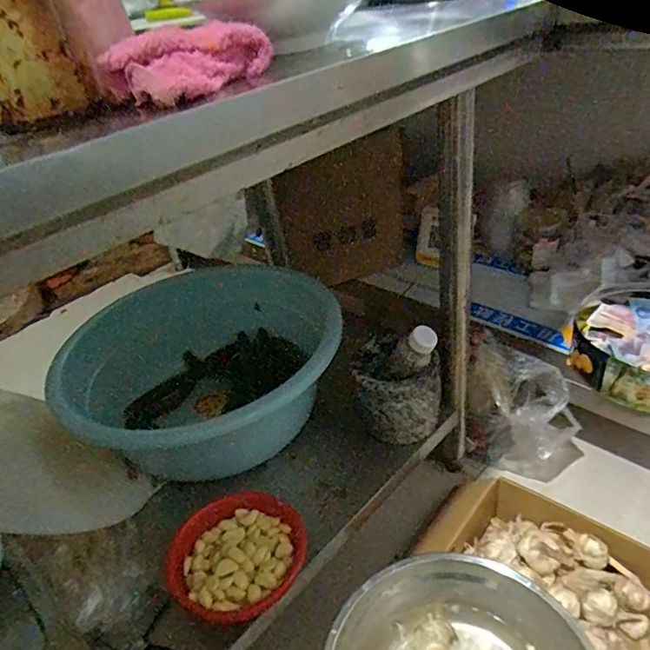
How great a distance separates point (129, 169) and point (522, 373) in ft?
2.54

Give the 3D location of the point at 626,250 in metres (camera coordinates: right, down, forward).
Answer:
(0.635, -0.156, 1.076)

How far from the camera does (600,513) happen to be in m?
0.94

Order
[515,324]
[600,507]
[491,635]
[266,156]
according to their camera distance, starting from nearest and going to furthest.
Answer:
[266,156]
[491,635]
[600,507]
[515,324]

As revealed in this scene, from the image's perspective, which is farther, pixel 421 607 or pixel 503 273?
pixel 503 273

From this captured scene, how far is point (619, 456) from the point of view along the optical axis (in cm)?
99.0

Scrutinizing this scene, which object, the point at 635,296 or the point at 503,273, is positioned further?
the point at 503,273

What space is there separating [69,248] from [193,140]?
0.327 feet

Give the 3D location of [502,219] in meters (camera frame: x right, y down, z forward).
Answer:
(0.445, -0.264, 1.281)

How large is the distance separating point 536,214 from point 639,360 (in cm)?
49.5

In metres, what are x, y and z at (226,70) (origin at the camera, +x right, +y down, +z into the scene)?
(-0.071, -0.182, 0.367)

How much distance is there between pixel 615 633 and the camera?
0.73 metres

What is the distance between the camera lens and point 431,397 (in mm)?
836

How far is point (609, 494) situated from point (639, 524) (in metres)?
0.07

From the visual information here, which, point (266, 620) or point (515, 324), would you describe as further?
point (515, 324)

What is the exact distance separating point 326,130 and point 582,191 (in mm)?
1110

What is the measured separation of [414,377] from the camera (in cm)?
80.2

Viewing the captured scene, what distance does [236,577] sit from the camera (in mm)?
641

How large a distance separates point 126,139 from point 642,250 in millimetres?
1083

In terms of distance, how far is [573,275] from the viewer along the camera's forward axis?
3.667ft

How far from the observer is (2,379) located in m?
0.95

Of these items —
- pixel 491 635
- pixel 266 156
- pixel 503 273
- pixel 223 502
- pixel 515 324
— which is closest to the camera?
pixel 266 156

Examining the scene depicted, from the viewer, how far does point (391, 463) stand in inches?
32.51
